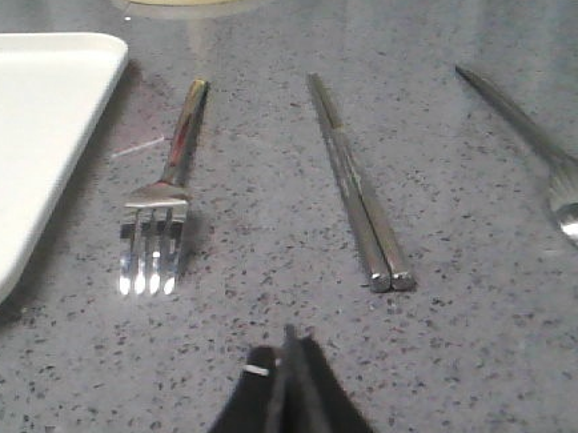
<question>I need the actual distance from the silver fork at (163, 196) to pixel (401, 301), not the on-screen one. Measure in cm. Reply in plain English.</question>
<answer>Roughly 9.7 centimeters.</answer>
<question>Give me the depth of pixel (453, 251). Measure in cm. Reply in plain English.</question>
<answer>It's 23.7 centimeters away.</answer>
<question>Pixel (123, 181) from pixel (453, 251), distance in cm? Reply in plain English.</question>
<answer>Just about 14.0 centimeters.</answer>
<question>Work out how far pixel (438, 35) is from pixel (334, 411). Measure in cm. Reply in plain English.</question>
<answer>Roughly 38.4 centimeters in a straight line.</answer>
<question>Give me the depth of pixel (401, 301). Measure in cm. Reply in plain English.</question>
<answer>I'd estimate 21.4 centimeters.</answer>
<question>Is the silver fork at (163, 196) nearer to the point the photo was taken from than pixel (219, 393)? Return a boolean.</question>
<answer>false</answer>
